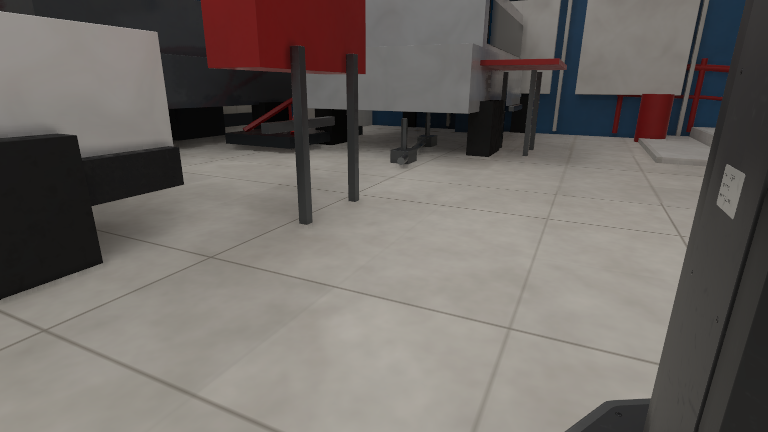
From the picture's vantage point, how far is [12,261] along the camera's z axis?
54.23 inches

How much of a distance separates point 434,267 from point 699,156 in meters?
3.800

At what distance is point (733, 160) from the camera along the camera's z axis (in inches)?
11.99

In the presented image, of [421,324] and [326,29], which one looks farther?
[326,29]

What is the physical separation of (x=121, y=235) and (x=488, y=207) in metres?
1.922

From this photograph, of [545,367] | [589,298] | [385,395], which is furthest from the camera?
[589,298]

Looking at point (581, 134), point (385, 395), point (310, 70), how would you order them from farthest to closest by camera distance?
point (581, 134)
point (310, 70)
point (385, 395)

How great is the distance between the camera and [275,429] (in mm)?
856

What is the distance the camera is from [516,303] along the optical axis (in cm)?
136.5

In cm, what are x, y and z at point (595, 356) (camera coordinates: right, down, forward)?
(55.7, 37.0, 109.8)

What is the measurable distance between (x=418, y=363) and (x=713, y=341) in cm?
83.7

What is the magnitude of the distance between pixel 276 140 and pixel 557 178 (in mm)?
2793

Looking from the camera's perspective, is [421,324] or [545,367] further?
[421,324]

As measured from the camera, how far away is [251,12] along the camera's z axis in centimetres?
169.8

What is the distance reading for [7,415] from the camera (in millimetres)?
886

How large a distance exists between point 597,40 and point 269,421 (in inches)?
258.26

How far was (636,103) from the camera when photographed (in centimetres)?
591.8

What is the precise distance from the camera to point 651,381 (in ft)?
3.298

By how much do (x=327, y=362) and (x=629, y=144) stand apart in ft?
18.189

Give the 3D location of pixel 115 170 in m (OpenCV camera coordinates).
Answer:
(-1.090, -0.185, 1.692)

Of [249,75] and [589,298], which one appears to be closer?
[589,298]

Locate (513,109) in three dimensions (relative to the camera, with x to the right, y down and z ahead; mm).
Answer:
(1321, -1087, 4252)

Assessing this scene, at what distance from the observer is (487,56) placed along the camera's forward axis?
419.5cm
